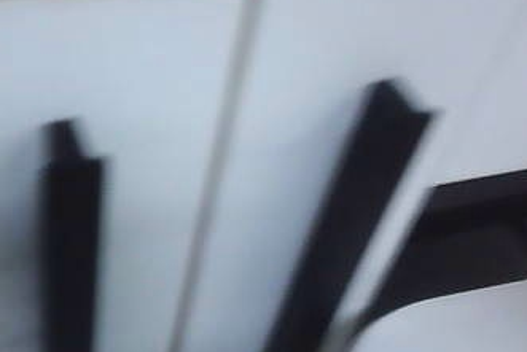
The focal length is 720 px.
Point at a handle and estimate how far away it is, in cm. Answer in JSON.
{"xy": [72, 177], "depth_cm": 12.8}
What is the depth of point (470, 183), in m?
0.202
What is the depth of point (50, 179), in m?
0.128
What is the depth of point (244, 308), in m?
0.205
